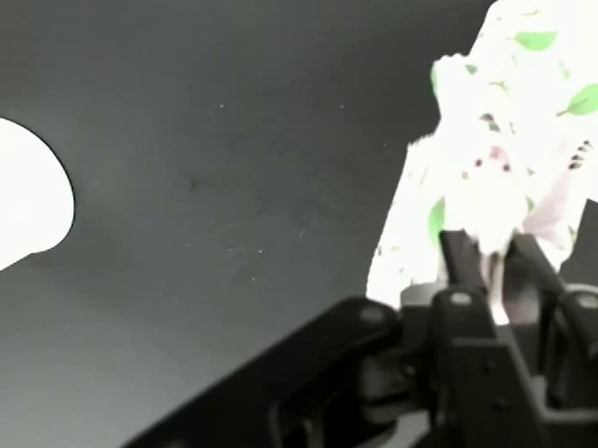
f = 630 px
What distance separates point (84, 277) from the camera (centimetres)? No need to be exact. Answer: Maybe 43 centimetres.
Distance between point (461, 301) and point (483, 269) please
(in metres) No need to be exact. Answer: roughly 0.04 metres
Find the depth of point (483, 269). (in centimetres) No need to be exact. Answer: Approximately 16 centimetres.
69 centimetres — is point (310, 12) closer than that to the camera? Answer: yes
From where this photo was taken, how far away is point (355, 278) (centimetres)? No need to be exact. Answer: Point (355, 278) sits about 37 centimetres away.
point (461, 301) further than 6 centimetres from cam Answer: yes
